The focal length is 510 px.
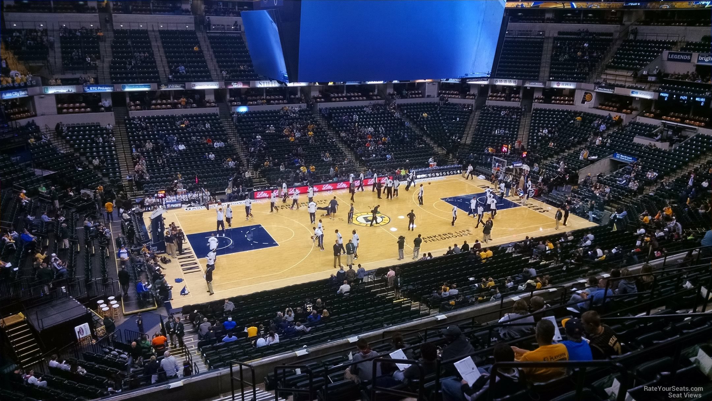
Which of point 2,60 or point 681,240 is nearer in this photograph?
point 681,240

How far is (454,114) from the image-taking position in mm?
45219

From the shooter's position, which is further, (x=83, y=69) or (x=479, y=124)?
(x=479, y=124)

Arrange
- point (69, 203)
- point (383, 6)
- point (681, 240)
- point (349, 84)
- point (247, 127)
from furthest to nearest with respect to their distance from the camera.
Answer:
point (349, 84) → point (247, 127) → point (69, 203) → point (681, 240) → point (383, 6)

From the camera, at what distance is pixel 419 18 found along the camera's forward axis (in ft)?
36.8

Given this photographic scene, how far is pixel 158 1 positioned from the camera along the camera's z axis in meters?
42.5

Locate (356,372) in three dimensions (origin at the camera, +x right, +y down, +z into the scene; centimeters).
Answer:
(1, 247, 737)

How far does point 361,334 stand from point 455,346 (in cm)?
600

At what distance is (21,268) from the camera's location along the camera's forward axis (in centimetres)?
1733

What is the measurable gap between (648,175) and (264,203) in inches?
903

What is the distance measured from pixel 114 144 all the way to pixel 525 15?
38407 millimetres

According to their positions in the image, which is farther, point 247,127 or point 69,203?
point 247,127

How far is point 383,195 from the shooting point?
107 ft

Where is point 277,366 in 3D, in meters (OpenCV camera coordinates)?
(-1.28, 2.70, 8.38)

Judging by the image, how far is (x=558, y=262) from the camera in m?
19.8

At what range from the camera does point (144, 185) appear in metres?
30.1

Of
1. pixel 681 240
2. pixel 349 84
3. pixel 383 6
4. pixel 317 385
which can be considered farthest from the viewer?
pixel 349 84

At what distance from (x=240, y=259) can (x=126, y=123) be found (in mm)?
17824

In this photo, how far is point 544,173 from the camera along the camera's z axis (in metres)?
34.3

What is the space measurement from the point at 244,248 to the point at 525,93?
32.8 meters

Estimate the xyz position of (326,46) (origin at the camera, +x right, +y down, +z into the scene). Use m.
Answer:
(-0.62, -3.22, 10.75)

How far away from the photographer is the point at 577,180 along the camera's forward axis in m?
34.1

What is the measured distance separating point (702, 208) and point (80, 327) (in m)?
26.9
